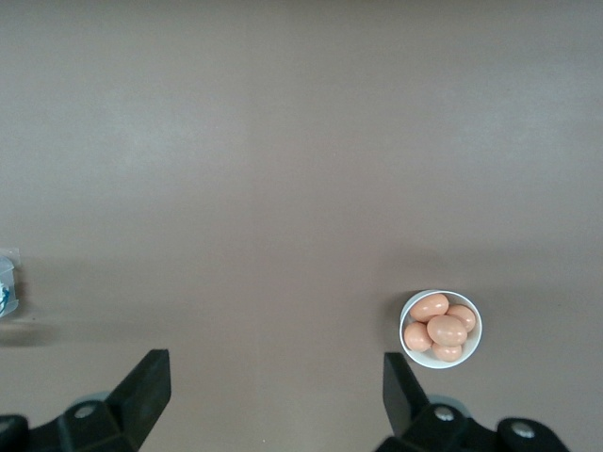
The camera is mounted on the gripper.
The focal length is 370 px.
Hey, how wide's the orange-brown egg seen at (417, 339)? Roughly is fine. Approximately 3 cm
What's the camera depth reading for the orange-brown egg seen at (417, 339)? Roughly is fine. Approximately 53 cm
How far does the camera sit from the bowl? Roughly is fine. Approximately 54 cm
